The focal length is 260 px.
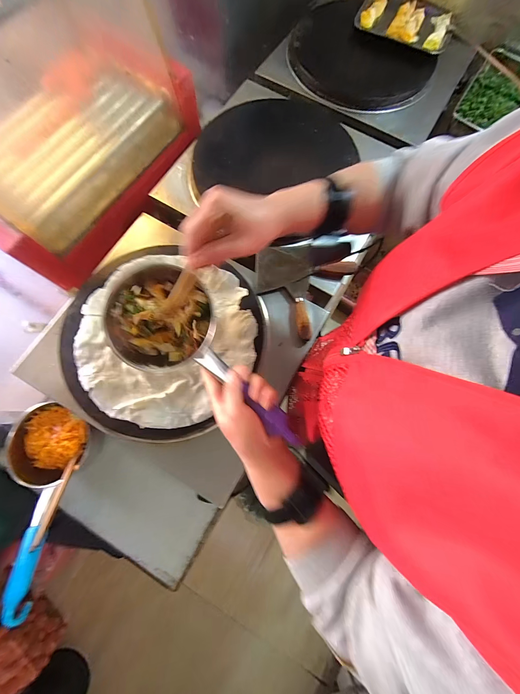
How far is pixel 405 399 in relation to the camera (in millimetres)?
199

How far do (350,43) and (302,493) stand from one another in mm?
1055

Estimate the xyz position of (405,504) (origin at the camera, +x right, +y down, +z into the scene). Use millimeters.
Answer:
(101, 109, 179)

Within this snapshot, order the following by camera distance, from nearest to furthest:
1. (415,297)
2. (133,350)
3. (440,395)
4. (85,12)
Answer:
(440,395), (415,297), (133,350), (85,12)

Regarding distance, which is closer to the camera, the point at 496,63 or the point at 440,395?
the point at 440,395

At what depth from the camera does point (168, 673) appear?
3.455ft

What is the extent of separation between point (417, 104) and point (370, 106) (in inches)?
5.13

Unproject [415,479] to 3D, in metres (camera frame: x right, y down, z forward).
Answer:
(0.105, 0.089, 0.173)

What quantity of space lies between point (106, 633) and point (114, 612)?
77 mm

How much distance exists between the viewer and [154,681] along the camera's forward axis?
1049mm

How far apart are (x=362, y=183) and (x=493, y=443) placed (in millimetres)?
302

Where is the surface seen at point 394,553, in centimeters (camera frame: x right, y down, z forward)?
(10.0, 15.4, 19.2)

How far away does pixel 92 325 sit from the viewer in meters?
0.50

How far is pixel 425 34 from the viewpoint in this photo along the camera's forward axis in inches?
26.75

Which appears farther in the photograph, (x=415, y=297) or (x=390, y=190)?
(x=390, y=190)

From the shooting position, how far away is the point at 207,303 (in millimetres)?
417

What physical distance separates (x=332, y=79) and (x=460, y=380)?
86.0 cm

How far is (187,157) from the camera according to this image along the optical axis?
630 mm

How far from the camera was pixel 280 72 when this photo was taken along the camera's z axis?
0.68 metres

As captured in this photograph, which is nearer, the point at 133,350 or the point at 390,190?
the point at 390,190

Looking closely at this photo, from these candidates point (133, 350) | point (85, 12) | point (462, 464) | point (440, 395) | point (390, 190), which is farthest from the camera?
point (85, 12)

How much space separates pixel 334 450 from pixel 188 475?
12.58 inches

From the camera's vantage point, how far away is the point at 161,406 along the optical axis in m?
0.46
